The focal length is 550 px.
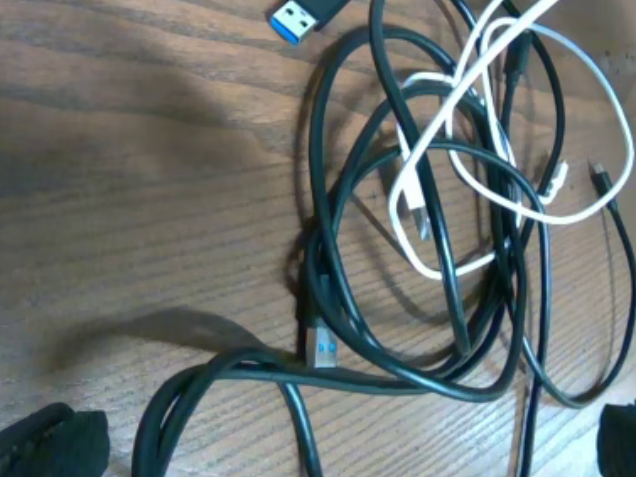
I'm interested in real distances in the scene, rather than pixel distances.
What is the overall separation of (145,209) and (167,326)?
0.106 feet

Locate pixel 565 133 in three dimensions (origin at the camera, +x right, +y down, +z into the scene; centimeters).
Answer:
(15.3, -6.5, 32.8)

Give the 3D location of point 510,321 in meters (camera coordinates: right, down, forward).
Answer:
(0.094, 0.040, 0.262)

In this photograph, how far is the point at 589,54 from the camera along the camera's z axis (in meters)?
0.365

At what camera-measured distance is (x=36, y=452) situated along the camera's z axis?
8.3 cm

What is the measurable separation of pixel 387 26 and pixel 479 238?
0.343 feet

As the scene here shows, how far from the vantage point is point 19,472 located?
79mm

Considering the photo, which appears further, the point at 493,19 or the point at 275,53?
the point at 493,19

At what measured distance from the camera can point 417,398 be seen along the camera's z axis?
21.4cm

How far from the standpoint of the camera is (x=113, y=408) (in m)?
0.141

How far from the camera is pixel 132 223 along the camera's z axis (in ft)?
0.489

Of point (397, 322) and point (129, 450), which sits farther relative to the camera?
point (397, 322)

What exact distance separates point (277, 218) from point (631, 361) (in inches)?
11.89

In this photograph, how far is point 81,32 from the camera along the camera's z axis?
0.146 meters

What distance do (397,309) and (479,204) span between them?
0.079 metres

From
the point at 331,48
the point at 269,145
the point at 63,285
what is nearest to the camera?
the point at 63,285

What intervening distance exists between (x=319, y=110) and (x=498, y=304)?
0.121 metres

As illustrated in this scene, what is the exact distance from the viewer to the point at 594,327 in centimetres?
32.6

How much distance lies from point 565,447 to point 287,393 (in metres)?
0.195

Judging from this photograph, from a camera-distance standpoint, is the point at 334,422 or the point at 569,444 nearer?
the point at 334,422

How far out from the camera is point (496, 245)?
0.248 meters

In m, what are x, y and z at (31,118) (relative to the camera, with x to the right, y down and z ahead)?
(-0.069, -0.029, 0.136)

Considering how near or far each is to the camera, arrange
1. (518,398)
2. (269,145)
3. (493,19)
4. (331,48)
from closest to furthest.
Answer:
1. (269,145)
2. (331,48)
3. (518,398)
4. (493,19)
